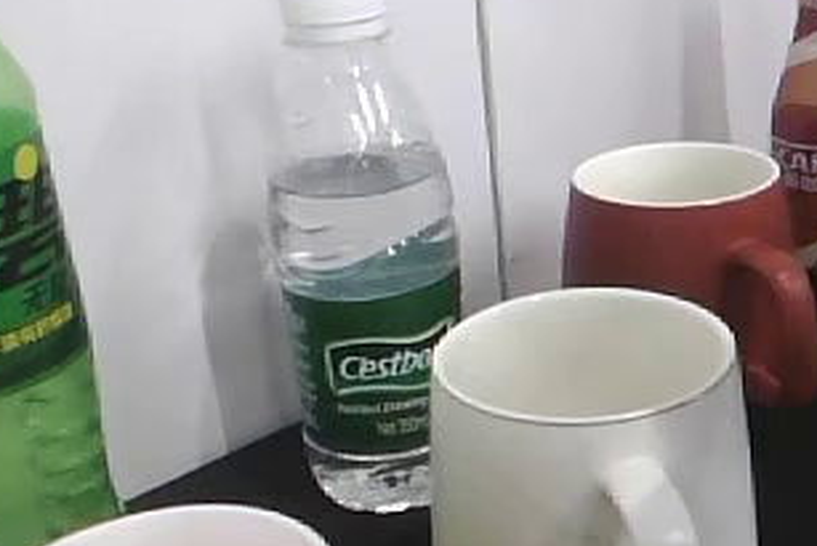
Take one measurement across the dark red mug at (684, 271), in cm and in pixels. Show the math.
Physical size ~ 9.2 cm
Edges: (562, 271), (807, 271)
Apparent size = 807 - 562 = 245 px
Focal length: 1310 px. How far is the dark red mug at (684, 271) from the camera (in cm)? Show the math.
Depth = focal length * physical size / apparent size = 1310 * 9.2 / 245 = 49.2 cm
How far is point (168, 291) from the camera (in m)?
0.445
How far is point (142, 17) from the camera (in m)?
0.414
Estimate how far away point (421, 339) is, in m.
0.412
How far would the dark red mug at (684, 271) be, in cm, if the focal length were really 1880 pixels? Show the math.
Depth = focal length * physical size / apparent size = 1880 * 9.2 / 245 = 70.6 cm
